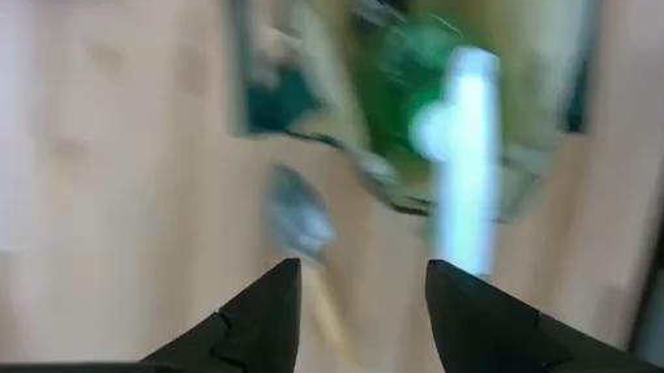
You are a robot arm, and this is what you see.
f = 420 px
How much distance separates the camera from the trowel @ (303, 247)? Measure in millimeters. 337 mm
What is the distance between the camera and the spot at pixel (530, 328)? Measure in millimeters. 69 mm
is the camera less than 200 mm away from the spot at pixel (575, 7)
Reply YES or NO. NO
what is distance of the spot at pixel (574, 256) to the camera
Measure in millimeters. 346 mm
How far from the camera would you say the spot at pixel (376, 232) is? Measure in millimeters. 340 mm
